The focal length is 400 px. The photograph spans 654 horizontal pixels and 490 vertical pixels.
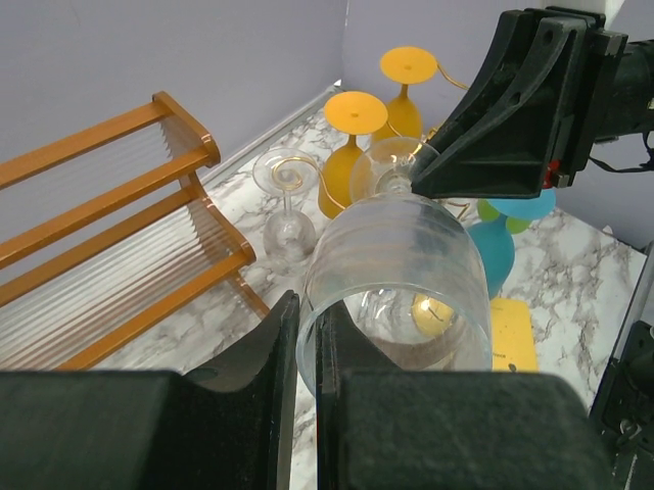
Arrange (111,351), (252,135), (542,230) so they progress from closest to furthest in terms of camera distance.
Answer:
(111,351), (542,230), (252,135)

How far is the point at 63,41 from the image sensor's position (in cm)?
45.3

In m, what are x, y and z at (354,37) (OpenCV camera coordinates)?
(0.052, -0.472, 0.880)

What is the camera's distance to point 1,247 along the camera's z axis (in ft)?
1.018

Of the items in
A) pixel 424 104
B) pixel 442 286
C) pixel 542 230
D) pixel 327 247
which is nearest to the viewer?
pixel 442 286

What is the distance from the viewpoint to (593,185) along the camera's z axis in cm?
75.0

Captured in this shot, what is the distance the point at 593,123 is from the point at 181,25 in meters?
0.548

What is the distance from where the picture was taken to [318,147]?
827 millimetres

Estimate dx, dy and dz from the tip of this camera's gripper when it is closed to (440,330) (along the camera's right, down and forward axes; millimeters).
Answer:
(51, 14, 11)

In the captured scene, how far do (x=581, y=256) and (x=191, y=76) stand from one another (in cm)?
73.5

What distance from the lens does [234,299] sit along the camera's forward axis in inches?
24.41

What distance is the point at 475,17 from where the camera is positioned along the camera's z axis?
2.308 ft

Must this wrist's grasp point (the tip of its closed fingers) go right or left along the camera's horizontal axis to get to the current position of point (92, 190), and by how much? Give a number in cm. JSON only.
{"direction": "left", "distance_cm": 22.7}

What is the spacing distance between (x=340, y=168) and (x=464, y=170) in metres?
0.290

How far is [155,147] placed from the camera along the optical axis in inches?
16.95

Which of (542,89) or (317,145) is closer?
(542,89)

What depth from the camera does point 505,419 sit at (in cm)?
3.1

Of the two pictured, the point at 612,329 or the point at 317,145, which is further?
the point at 317,145

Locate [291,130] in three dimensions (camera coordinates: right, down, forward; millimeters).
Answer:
(-83, -256, 851)

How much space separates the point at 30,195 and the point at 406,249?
37.8cm

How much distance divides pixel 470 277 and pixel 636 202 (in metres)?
0.782

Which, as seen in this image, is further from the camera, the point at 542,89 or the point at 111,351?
the point at 111,351

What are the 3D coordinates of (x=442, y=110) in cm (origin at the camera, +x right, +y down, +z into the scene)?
(24.2, -30.1, 86.0)

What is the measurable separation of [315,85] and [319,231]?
39.4 centimetres

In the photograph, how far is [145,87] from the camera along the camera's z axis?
56.8cm

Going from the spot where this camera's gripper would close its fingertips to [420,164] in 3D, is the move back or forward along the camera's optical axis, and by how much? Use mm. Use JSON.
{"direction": "forward", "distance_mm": 119}

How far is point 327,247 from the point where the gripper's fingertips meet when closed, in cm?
2.1
